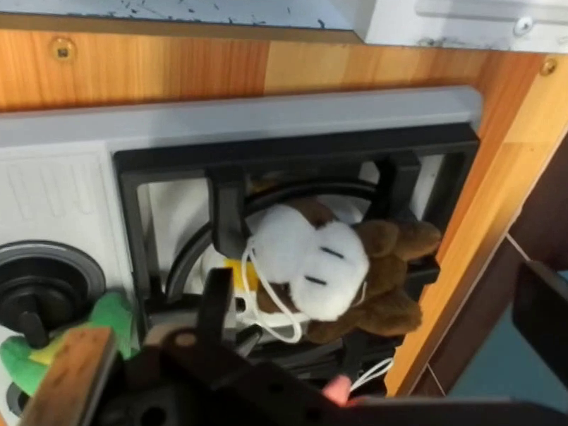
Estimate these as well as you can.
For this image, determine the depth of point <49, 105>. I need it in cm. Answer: About 17.2 centimetres from the camera.
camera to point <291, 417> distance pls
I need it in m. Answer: Roughly 0.083 metres.
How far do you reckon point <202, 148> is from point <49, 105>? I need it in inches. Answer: About 2.0 inches.
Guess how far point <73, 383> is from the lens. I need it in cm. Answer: Approximately 9.7 centimetres.
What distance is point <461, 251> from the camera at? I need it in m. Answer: Its depth is about 0.287 metres.
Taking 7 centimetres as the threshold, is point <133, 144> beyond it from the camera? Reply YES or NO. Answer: YES
